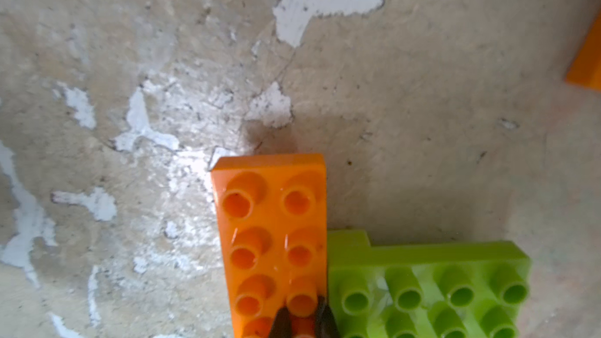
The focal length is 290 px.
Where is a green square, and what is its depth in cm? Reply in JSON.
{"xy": [411, 296], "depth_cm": 9.0}
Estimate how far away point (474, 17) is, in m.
0.087
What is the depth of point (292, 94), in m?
0.095
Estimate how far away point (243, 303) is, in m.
0.094
